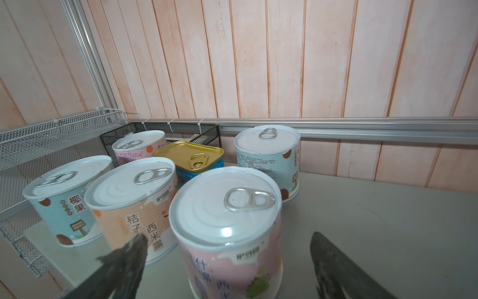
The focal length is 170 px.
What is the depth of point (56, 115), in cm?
48.8
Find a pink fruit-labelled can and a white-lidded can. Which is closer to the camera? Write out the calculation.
Pink fruit-labelled can: at (224, 210), depth ≈ 10.4 cm
White-lidded can: at (268, 151), depth ≈ 16.8 cm
Comparison: 10.4 < 16.8
Answer: pink fruit-labelled can
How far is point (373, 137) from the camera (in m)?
0.281
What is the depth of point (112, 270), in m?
0.068
